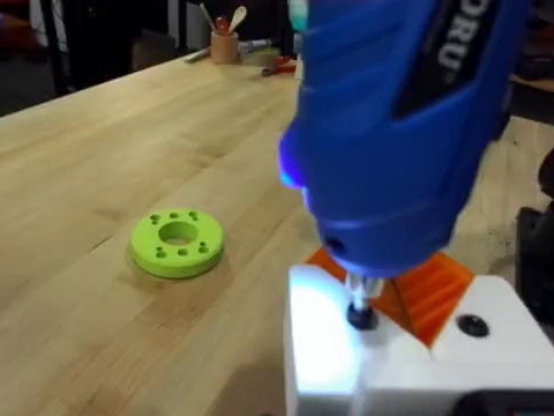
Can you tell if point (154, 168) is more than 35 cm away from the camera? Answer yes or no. yes
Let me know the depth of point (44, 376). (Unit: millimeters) 292 mm
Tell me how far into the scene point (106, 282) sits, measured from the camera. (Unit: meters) 0.371 m
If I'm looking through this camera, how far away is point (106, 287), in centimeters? 36.6 cm
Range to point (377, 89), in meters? 0.094 m
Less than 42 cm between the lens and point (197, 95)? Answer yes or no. no
